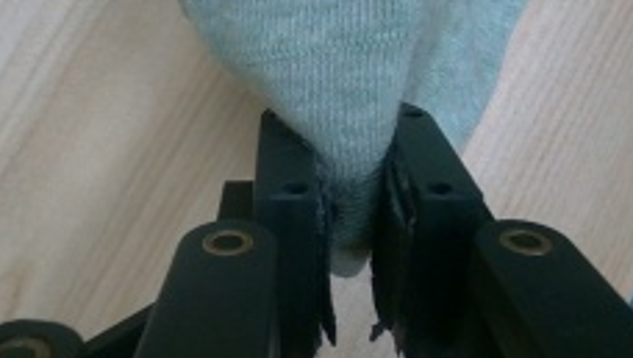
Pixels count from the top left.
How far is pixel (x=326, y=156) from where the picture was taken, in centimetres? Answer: Approx. 8.7 cm.
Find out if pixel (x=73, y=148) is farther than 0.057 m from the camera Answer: Yes.
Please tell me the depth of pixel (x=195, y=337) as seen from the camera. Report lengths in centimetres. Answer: Approx. 6.0 cm.
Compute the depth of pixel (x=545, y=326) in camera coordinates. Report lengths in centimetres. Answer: Approx. 5.9 cm.
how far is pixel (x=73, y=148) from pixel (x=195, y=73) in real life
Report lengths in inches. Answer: Approx. 1.1 in.
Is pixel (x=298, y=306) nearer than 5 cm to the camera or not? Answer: No.
